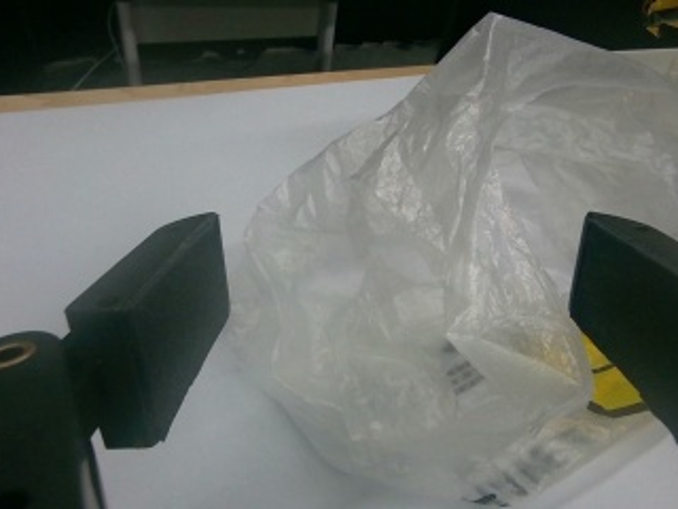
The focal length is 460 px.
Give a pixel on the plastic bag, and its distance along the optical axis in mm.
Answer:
(473, 191), 162 mm

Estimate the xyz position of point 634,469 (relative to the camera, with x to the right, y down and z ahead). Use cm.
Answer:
(14.6, 10.6, 21.5)

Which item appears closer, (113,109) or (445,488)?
(445,488)

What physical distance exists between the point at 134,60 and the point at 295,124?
57.72 inches

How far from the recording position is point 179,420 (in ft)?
0.672

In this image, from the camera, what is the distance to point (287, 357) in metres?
0.214

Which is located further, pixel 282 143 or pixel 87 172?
pixel 282 143

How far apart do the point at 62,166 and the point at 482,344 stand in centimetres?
31.7

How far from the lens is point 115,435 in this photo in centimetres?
7.5

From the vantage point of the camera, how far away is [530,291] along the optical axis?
0.152 metres

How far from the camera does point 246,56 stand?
203.6cm

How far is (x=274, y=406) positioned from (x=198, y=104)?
0.315m

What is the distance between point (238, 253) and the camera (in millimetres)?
290

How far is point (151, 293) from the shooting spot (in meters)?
0.073

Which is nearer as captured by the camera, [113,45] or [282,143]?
[282,143]

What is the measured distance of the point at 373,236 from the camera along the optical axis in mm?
185

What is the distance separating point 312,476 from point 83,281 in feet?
0.532

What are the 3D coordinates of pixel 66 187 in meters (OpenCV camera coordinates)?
(-0.179, -0.044, 0.315)
